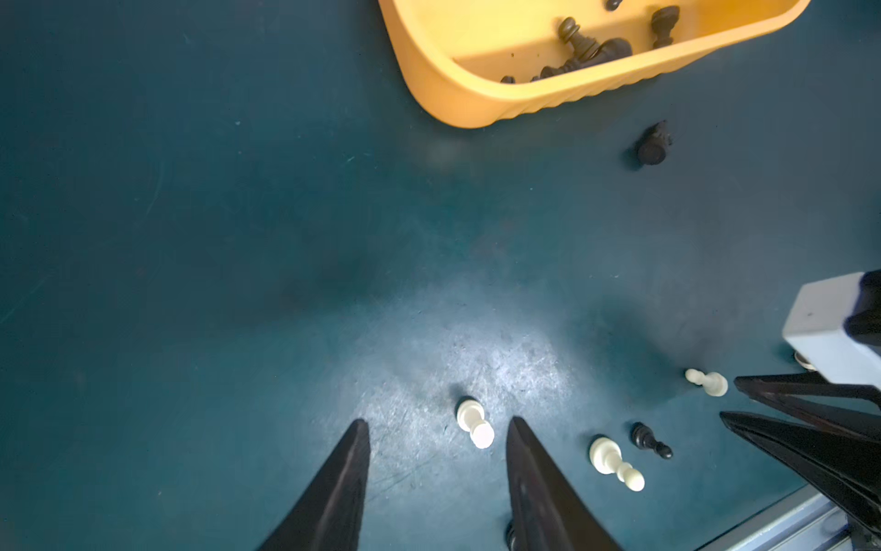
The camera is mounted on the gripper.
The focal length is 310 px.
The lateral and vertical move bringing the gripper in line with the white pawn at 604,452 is 112 millimeters right and 108 millimeters down.
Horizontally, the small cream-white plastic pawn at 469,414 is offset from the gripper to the right.
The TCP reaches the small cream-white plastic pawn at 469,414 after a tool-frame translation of 19 millimeters right, 67 millimeters down and 65 millimeters forward.
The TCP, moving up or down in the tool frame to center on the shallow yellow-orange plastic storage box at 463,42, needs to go 118 millimeters up.
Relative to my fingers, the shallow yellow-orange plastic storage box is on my right.
